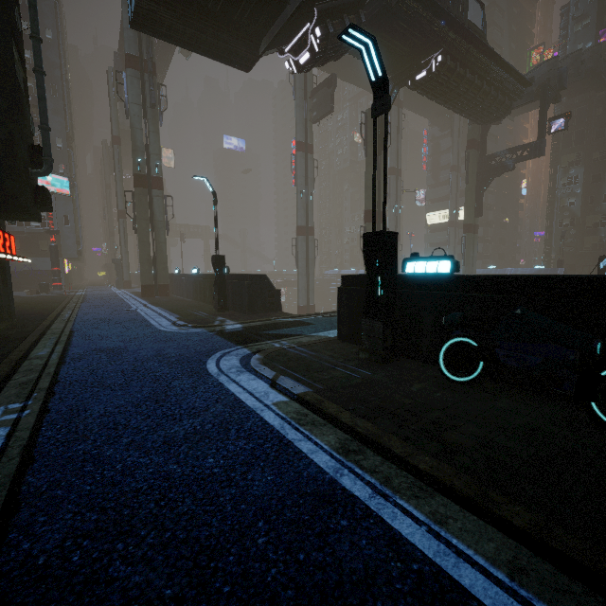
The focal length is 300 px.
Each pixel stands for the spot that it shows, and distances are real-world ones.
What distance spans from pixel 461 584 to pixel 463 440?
197 cm

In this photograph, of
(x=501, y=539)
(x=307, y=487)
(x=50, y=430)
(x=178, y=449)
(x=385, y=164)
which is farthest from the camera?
(x=385, y=164)

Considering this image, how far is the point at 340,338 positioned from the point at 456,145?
5466 centimetres

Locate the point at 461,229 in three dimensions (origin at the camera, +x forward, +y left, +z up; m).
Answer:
(58.56, -30.65, 14.18)

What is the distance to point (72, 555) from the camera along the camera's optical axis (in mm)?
2326

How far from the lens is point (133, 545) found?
2400mm

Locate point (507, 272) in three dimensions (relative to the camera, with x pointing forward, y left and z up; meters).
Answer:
(43.03, -29.11, 4.37)

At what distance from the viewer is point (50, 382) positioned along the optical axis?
6043mm

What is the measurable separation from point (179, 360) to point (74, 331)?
21.7ft

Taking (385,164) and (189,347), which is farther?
(189,347)

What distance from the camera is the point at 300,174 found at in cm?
3334

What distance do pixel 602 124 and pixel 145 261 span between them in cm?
6165

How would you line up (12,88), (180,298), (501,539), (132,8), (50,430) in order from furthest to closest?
(180,298) > (132,8) > (12,88) > (50,430) > (501,539)

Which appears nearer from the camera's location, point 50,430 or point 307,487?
point 307,487

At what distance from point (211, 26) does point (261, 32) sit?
2440 millimetres

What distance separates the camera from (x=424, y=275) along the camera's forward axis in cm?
689

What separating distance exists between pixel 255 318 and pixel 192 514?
1113cm

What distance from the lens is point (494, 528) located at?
100 inches

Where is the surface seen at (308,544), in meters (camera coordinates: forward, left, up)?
(2.39, -0.04, -1.91)

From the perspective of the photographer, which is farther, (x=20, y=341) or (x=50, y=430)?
(x=20, y=341)

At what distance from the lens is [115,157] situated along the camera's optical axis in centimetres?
3800

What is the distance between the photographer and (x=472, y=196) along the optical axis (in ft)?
111

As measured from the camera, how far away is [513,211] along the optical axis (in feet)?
203
